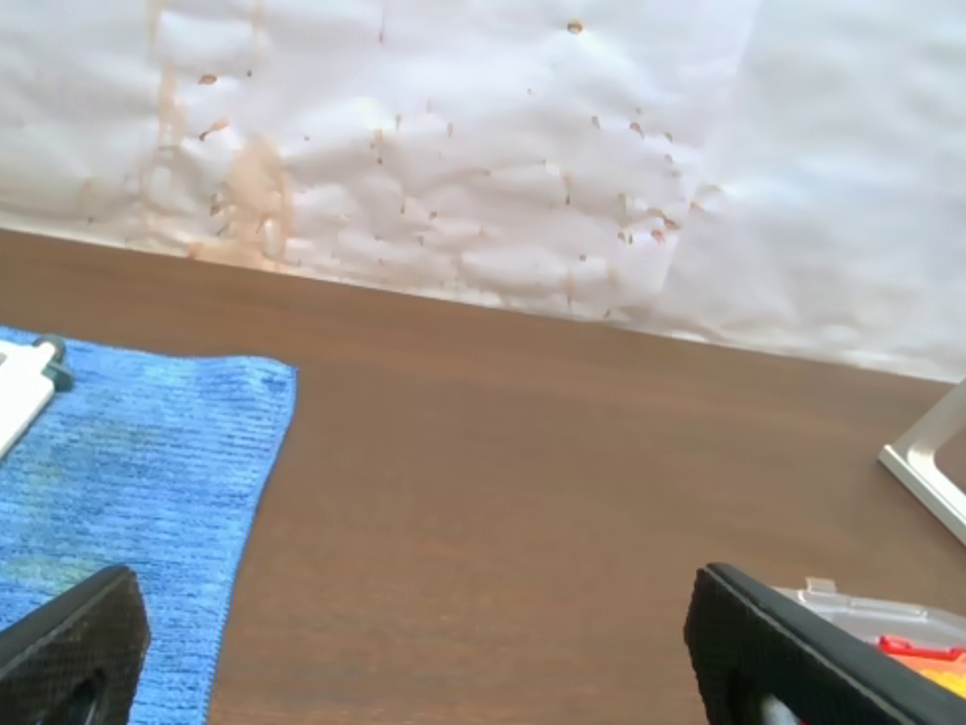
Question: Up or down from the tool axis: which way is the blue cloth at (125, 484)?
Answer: down

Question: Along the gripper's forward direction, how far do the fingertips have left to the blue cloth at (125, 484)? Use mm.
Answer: 193 millimetres

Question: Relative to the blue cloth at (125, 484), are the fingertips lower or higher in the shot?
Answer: lower

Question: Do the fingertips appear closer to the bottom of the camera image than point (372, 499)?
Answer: yes

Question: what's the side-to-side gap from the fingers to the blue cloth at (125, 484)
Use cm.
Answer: left by 15.5 centimetres

